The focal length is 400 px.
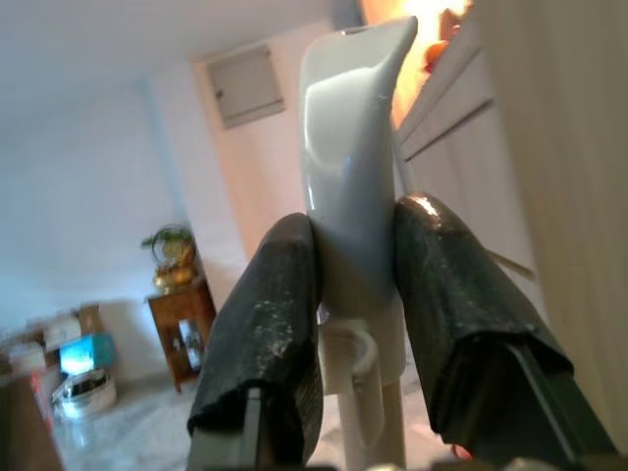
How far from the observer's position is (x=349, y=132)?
0.282 feet

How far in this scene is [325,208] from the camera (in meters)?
0.09

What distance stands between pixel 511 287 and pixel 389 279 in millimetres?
26

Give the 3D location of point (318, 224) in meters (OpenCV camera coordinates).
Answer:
(0.001, -0.001, 0.087)

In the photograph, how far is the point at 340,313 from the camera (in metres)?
0.09

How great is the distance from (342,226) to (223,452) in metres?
0.05

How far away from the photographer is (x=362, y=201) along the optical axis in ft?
0.28

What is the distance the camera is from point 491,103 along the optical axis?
2.388 feet

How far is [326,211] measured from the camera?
87 millimetres

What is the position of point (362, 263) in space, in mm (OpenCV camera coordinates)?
(10, 7, 84)

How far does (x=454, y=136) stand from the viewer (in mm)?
1006

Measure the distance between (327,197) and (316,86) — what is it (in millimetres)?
25

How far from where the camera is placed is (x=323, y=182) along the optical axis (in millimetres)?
88

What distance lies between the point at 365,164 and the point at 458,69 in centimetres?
86.2

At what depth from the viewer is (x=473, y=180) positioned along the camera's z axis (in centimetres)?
94.8

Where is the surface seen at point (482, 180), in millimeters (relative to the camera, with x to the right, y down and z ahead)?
(370, -111, 882)
